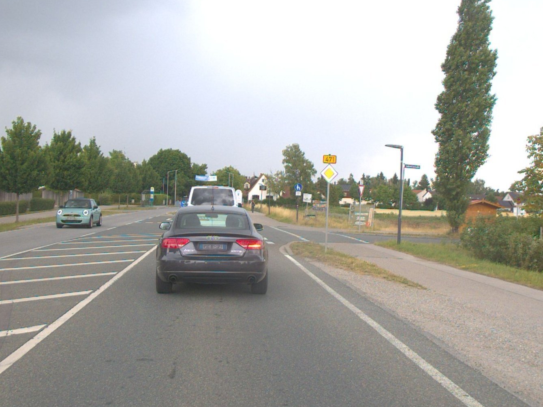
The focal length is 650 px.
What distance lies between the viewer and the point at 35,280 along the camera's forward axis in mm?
11894

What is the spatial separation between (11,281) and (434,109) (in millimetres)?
34219

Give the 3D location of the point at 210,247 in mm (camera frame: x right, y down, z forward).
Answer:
(-904, 616, 9664)

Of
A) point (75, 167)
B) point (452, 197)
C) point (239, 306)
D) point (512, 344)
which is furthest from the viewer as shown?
point (75, 167)

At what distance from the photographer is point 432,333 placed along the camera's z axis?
26.4 ft

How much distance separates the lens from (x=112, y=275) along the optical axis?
12.7 m

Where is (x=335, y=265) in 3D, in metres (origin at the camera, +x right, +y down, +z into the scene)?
(1.59, 1.47, 16.40)

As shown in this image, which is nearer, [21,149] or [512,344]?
[512,344]

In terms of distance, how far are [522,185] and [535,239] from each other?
3.66 meters

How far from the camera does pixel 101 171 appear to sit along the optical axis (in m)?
67.1

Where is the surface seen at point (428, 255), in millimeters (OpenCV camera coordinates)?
(5330, 1698, 22678)

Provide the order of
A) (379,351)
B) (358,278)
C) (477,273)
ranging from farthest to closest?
(477,273), (358,278), (379,351)

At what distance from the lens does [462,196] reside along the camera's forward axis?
4043 centimetres

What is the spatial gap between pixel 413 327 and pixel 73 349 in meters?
4.09

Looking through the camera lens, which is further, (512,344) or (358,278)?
(358,278)

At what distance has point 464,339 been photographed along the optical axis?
313 inches

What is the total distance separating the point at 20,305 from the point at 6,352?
9.70 feet

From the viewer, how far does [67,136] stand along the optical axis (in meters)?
55.0

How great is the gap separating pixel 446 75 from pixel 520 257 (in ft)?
69.0

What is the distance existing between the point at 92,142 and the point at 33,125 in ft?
76.3

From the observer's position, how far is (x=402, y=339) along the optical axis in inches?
292

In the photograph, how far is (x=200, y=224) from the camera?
10.0 meters
